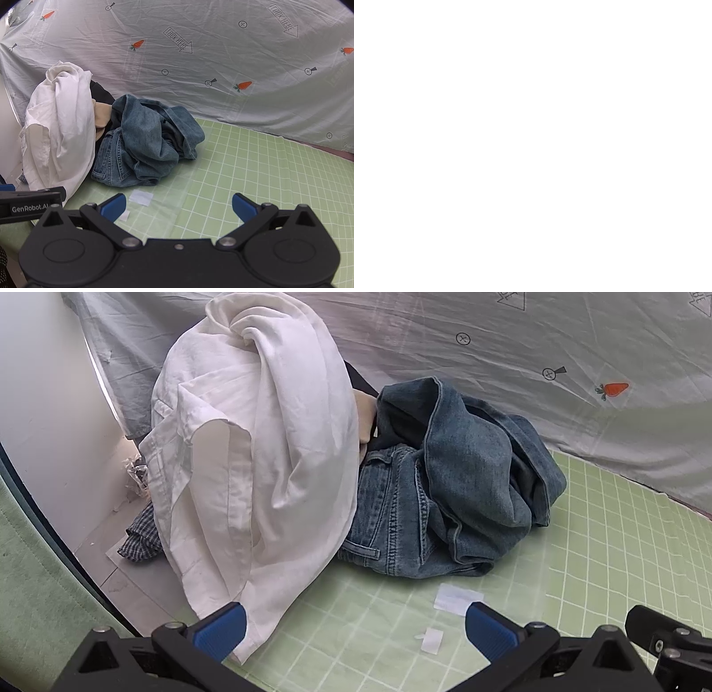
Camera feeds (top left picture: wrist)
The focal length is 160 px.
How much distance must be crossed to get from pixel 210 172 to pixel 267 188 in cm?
17.3

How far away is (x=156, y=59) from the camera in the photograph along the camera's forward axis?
0.611 metres

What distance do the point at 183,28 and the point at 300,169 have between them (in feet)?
2.188

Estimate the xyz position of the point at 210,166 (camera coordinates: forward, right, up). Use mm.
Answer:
(481, 87, -38)

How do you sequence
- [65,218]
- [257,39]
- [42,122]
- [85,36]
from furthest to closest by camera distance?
[85,36] > [257,39] > [42,122] > [65,218]

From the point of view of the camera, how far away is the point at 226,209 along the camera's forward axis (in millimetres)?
368

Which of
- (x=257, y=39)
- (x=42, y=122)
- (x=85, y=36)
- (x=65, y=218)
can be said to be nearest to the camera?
(x=65, y=218)

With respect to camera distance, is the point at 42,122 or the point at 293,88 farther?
the point at 293,88

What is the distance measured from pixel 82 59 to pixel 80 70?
26.9 cm

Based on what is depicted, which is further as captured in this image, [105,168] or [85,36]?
[85,36]

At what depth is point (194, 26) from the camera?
475 mm

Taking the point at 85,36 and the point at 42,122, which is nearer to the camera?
the point at 42,122

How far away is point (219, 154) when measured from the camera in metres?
0.523

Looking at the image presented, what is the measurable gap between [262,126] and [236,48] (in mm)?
327

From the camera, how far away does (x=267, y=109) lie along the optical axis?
0.581m

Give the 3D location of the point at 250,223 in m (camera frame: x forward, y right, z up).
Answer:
(0.067, 0.032, -0.032)

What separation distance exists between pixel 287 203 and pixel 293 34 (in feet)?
1.796

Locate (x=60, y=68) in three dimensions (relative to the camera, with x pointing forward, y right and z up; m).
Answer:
(0.386, -0.405, 0.285)

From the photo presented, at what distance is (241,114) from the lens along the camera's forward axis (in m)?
0.640

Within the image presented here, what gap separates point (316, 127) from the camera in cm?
50.4

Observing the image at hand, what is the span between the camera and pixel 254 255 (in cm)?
4.5

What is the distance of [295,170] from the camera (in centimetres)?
45.9

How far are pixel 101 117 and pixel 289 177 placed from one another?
62.2cm
